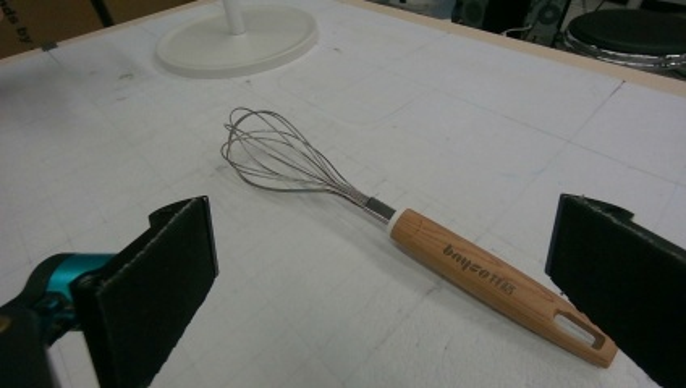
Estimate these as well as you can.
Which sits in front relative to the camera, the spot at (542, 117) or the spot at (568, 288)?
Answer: the spot at (568, 288)
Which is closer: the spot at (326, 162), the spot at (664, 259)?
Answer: the spot at (664, 259)
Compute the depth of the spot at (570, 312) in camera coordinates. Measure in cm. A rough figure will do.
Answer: ~17 cm
